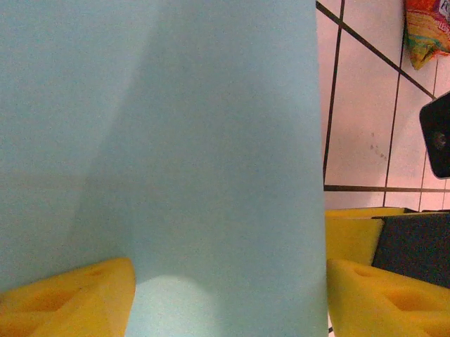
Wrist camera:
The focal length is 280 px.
Lining the jaws up with the packet at (429, 32) requires a translation of 16 centimetres right and 7 centimetres up.
The distance from the fingertips to the teal sheet at (211, 161) is 4 centimetres.
